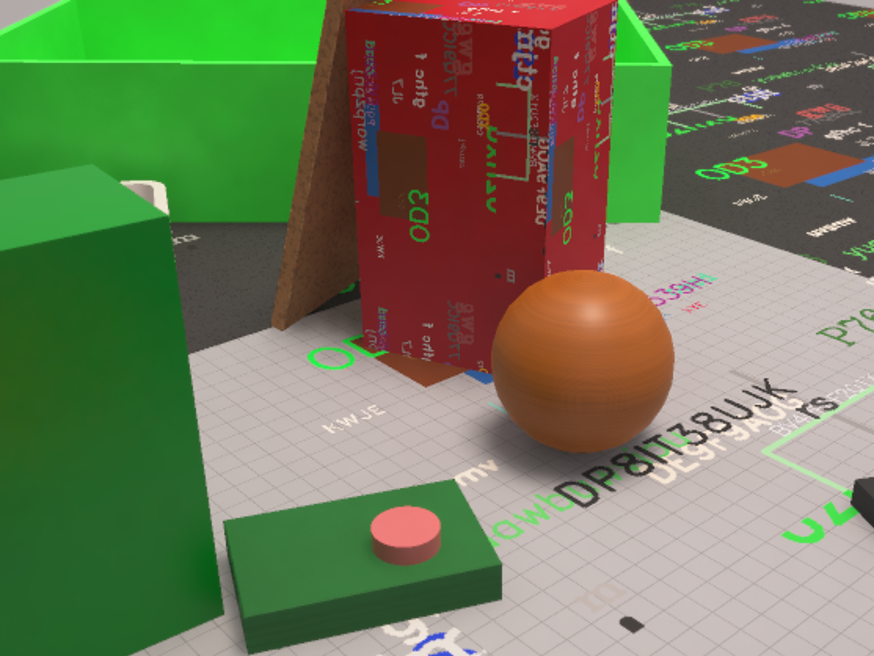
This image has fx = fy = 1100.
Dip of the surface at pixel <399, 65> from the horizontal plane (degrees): 90
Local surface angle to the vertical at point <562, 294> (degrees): 68
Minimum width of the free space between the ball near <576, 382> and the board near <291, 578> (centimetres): 3.5
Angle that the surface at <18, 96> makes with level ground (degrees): 90
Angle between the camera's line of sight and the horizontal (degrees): 25
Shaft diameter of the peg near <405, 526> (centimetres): 2.1
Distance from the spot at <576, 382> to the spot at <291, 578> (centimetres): 11.5
